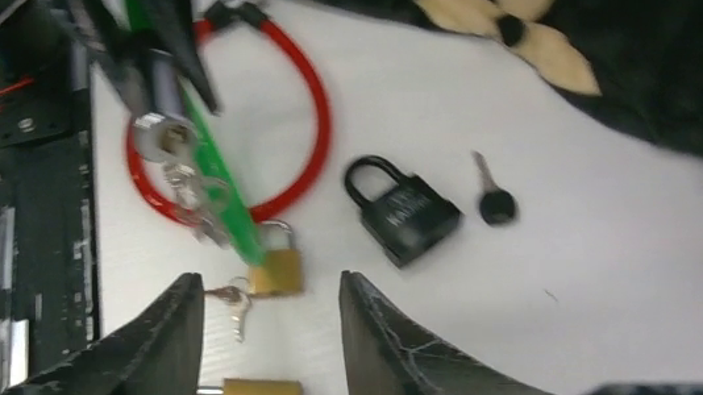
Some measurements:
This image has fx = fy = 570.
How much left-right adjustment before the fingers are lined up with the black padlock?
Right 3.6 inches

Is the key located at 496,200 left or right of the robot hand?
Right

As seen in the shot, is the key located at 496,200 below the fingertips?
No

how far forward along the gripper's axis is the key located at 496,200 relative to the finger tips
Approx. 7.3 inches

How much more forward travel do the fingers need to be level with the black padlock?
Approx. 6.4 inches

